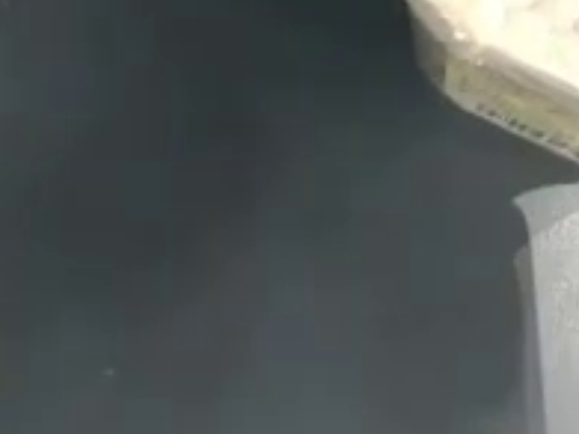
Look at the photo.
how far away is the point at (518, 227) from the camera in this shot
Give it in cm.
18.4 centimeters
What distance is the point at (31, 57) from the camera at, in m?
0.200 meters
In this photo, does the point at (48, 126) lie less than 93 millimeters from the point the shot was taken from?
no
